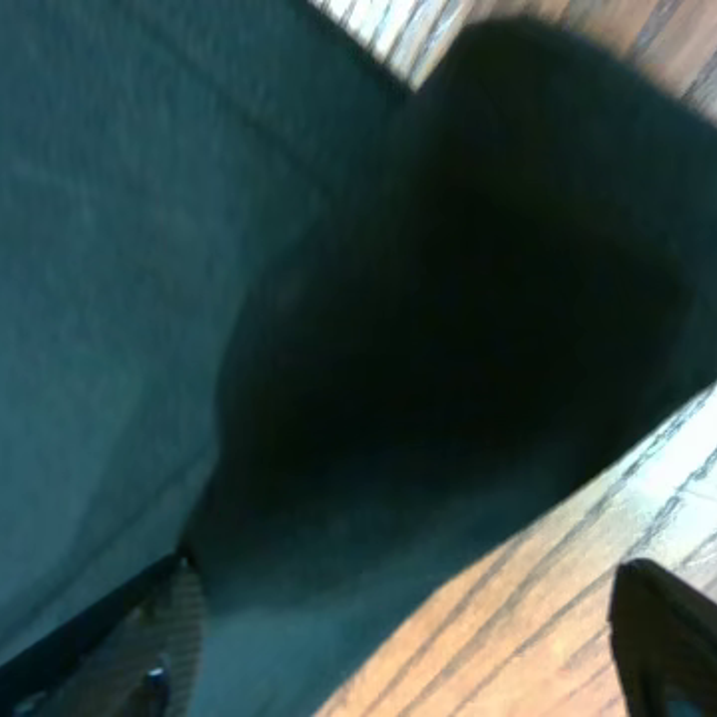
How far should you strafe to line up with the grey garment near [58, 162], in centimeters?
left: 5.9

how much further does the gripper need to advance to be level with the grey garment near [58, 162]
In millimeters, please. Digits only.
40

